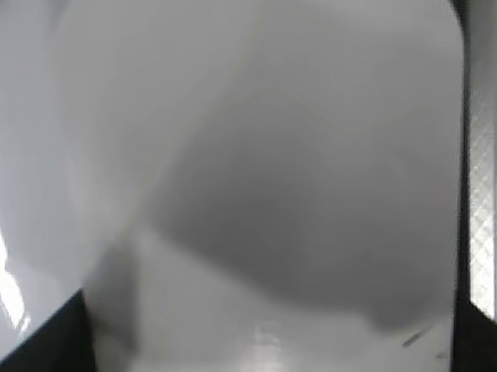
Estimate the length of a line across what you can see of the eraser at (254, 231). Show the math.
Actual span ≈ 5.2 cm
Edges: (121, 231), (456, 231)
Span in pixels = 456 − 121 = 335 px
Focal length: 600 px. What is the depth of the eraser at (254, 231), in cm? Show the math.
Distance = focal length × actual span / span in pixels = 600 × 5.2 / 335 = 9.3 cm
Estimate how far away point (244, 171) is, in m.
0.091
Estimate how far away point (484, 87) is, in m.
0.122
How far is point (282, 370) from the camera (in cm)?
10.0
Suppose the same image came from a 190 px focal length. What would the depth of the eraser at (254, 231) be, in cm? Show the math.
Distance = focal length × actual span / span in pixels = 190 × 5.2 / 335 = 2.9 cm
